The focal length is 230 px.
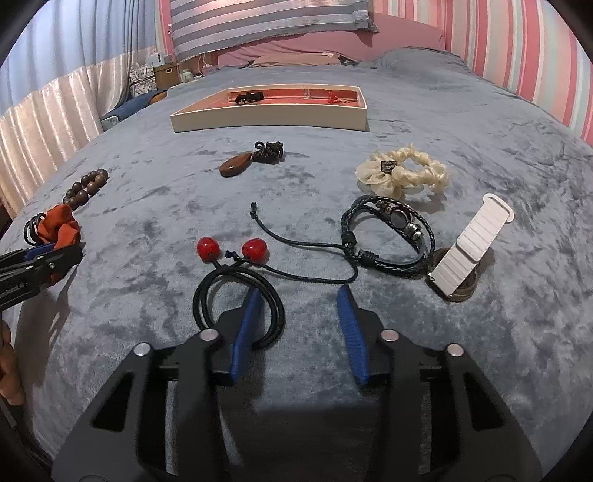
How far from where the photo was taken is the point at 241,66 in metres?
1.376

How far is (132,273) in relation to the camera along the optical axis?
5.13 inches

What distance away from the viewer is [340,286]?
0.123m

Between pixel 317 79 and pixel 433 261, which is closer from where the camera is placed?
pixel 433 261

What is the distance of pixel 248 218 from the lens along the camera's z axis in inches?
6.72

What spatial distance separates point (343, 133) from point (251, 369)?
0.291 metres

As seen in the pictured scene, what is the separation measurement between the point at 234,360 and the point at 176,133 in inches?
15.80

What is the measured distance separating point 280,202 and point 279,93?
0.432 m

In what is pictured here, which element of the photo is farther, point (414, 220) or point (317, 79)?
point (317, 79)

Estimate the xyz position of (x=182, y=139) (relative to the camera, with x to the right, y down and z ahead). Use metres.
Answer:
(-0.177, -0.150, 0.306)

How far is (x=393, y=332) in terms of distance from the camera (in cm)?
7.6

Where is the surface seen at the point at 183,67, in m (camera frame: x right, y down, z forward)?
(-1.101, -1.651, 1.593)

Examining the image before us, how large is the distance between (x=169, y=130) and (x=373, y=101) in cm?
45.3

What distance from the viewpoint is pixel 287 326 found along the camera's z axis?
0.363 ft

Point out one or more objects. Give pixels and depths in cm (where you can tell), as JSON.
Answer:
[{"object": "black braided bracelet", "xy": [389, 237]}, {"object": "white watch band", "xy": [471, 248]}, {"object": "brown pendant", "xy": [237, 165], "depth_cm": 21.0}, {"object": "cream scrunchie", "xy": [404, 174], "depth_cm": 16.2}]

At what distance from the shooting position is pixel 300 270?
138 mm

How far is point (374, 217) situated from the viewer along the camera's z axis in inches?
6.74

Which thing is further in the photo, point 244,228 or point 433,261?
point 244,228
